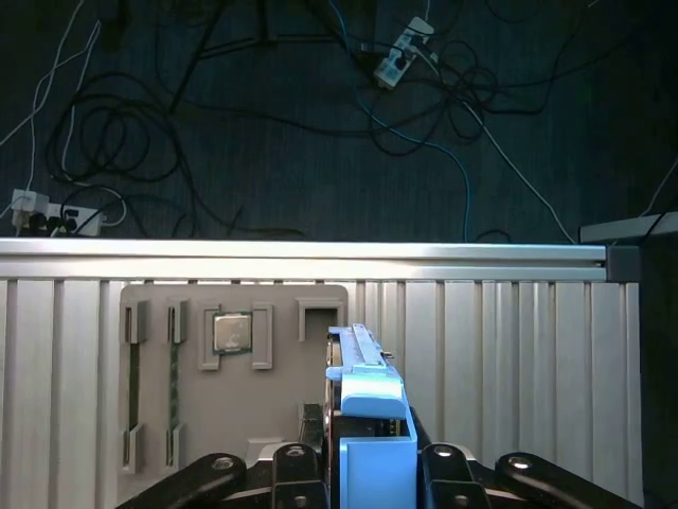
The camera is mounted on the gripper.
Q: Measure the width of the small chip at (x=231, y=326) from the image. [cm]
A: Roughly 3.2 centimeters.
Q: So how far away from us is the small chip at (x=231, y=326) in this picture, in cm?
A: Roughly 37.8 centimeters.
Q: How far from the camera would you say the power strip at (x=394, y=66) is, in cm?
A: Roughly 126.7 centimeters.
